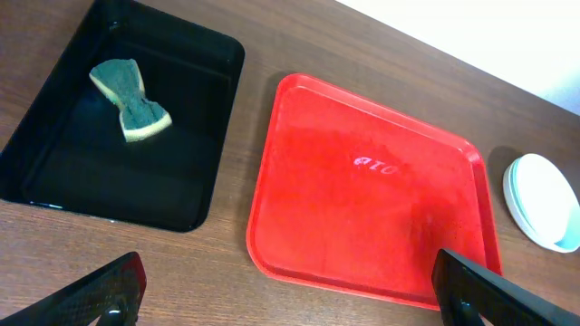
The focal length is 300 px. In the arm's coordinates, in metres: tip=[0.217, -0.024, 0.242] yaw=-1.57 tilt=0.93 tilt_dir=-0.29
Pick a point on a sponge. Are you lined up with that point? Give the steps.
Sponge: at (115, 76)
Spot straight below the gripper: (201, 285)
Offset right in the image ~ -0.125 m
Offset up in the image ~ 0.215 m
Image right, in the arm's axes = (cos(yaw), sin(yaw)) = (cos(-1.57), sin(-1.57)) = (0.001, -1.000)
Image up, in the arm's axes = (-sin(yaw), cos(yaw)) = (1.000, 0.001)
Move = offset right * image right + offset up * image up = -0.125 * (0.001, -1.000) + 0.215 * (1.000, 0.001) = (0.215, 0.125) m
Target = tip + move = (0.217, -0.024) + (0.215, 0.125) = (0.432, 0.101) m
Distance to move = sqrt(0.215**2 + 0.125**2) = 0.249 m
Lined up (within 0.02 m)? 0.249 >= 0.02, so no
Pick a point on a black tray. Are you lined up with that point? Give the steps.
Black tray: at (73, 170)
Spot straight below the gripper: (201, 285)
Offset right in the image ~ -0.145 m
Offset up in the image ~ 0.109 m
Image right, in the arm's axes = (cos(yaw), sin(yaw)) = (cos(-1.57), sin(-1.57)) = (0.001, -1.000)
Image up, in the arm's axes = (-sin(yaw), cos(yaw)) = (1.000, 0.001)
Move = offset right * image right + offset up * image up = -0.145 * (0.001, -1.000) + 0.109 * (1.000, 0.001) = (0.109, 0.145) m
Target = tip + move = (0.217, -0.024) + (0.109, 0.145) = (0.326, 0.121) m
Distance to move = sqrt(0.109**2 + 0.145**2) = 0.181 m
Lined up (within 0.02 m)? 0.181 >= 0.02, so no
